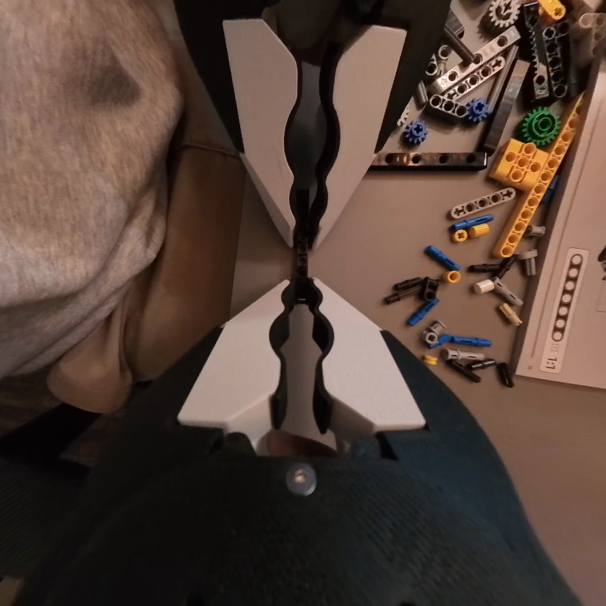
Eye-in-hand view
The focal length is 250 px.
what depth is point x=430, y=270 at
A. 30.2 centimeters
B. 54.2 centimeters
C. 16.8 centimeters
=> C
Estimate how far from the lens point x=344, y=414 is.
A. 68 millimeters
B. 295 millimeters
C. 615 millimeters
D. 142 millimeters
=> A
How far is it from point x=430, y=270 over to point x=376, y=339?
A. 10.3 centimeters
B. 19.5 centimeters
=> A
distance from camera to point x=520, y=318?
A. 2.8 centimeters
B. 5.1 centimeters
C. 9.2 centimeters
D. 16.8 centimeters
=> D
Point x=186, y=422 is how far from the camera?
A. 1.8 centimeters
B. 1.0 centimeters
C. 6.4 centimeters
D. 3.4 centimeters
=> C
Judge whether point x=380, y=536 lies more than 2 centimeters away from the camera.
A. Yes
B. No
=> A
